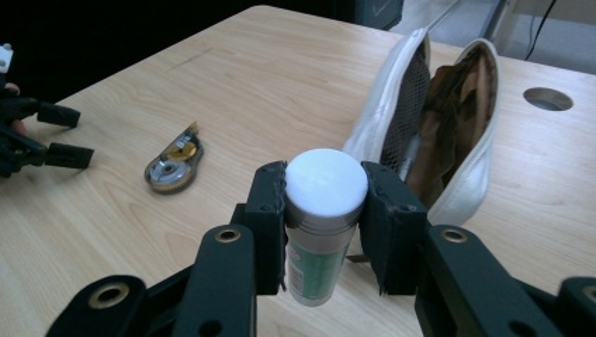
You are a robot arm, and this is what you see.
Operator: Could you work out the distance between the point at (578, 28) and the point at (405, 256)?
Options: 275.4 inches | 163.0 inches | 96.5 inches | 57.1 inches
Robot: 96.5 inches
Operator: Estimate the camera's range to the point at (63, 211).
Options: 21.3 inches | 11.7 inches
Robot: 11.7 inches
Operator: distance camera the point at (68, 270)
Options: 6.3 inches | 10.0 inches
Robot: 10.0 inches
